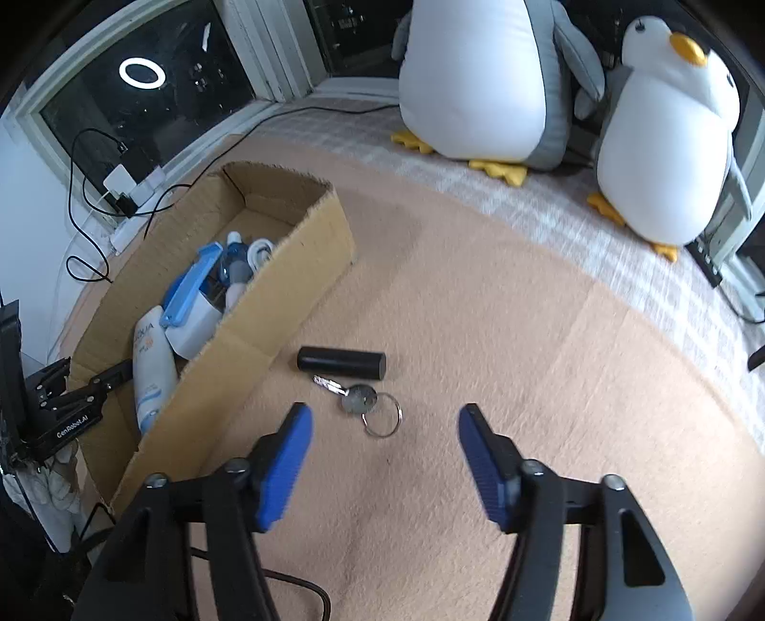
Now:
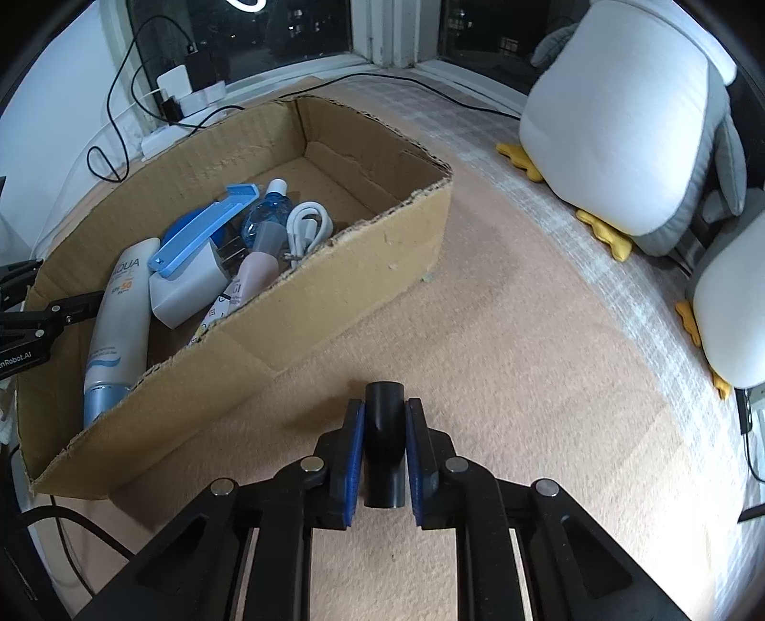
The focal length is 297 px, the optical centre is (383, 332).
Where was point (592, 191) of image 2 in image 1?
[471, 141]
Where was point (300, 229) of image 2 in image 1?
[257, 259]
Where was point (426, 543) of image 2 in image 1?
[409, 443]
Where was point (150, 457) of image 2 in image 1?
[201, 452]
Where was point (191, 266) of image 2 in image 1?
[192, 312]
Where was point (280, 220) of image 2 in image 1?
[242, 259]
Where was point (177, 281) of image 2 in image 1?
[186, 326]
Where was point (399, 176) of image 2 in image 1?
[309, 200]
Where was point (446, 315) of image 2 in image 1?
[374, 279]
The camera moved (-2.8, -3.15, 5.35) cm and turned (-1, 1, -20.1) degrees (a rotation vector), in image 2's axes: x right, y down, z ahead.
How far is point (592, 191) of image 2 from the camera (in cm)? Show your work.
Match in image 1: (471, 141)
Lens distortion: too large to triangulate
Depth by eye ≈ 15.8 cm
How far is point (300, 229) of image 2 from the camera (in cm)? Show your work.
Match in image 1: (257, 259)
Lens distortion: too large to triangulate
Depth by eye ≈ 14.2 cm
